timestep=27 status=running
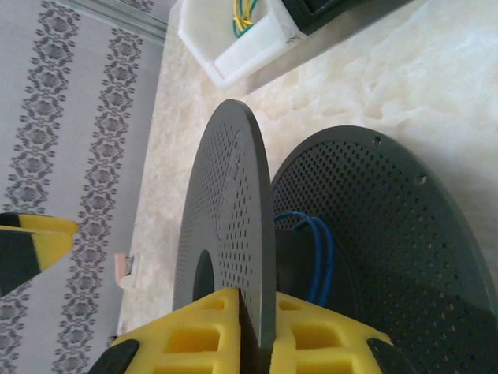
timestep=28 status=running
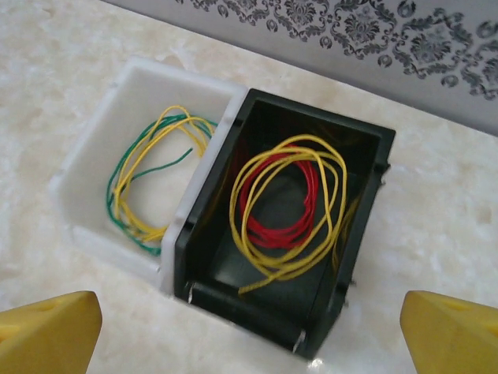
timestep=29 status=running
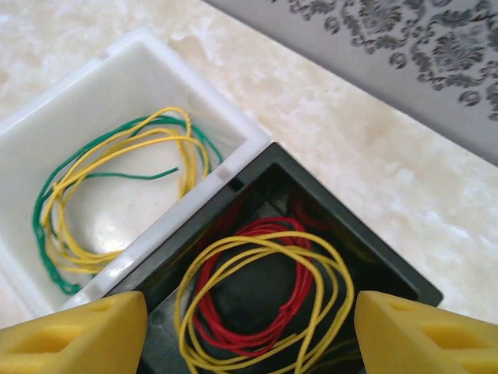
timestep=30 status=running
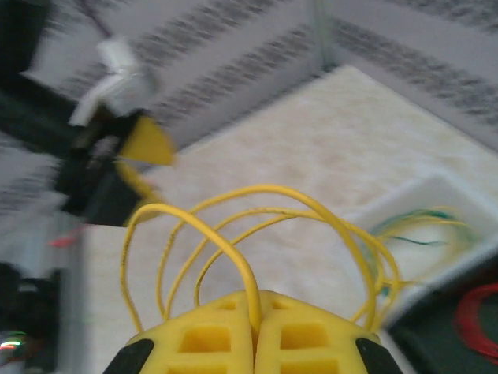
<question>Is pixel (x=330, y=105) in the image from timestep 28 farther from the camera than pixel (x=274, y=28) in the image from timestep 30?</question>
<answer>no</answer>
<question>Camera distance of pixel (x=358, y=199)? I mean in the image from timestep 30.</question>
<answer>~19.7 inches</answer>
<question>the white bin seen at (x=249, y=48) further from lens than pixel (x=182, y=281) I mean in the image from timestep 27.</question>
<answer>yes</answer>
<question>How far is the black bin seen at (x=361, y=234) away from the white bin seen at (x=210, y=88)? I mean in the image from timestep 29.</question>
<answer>~5.1 inches</answer>
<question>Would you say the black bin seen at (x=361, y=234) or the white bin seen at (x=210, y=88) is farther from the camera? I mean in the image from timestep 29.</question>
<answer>the white bin</answer>
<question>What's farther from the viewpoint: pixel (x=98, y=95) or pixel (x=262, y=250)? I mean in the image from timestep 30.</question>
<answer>pixel (x=262, y=250)</answer>
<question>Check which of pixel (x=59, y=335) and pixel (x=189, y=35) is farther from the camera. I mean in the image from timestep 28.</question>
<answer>pixel (x=189, y=35)</answer>
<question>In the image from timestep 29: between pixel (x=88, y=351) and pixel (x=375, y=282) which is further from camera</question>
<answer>pixel (x=375, y=282)</answer>
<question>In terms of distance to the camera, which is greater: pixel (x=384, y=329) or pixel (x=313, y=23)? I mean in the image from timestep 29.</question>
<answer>pixel (x=313, y=23)</answer>
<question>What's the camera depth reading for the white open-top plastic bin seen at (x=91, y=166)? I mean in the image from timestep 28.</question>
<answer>~10.7 inches</answer>
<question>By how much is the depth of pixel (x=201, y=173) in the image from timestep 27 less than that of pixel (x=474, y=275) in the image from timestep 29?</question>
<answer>2.5 inches</answer>
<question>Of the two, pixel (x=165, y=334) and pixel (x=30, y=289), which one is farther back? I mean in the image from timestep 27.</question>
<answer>pixel (x=30, y=289)</answer>
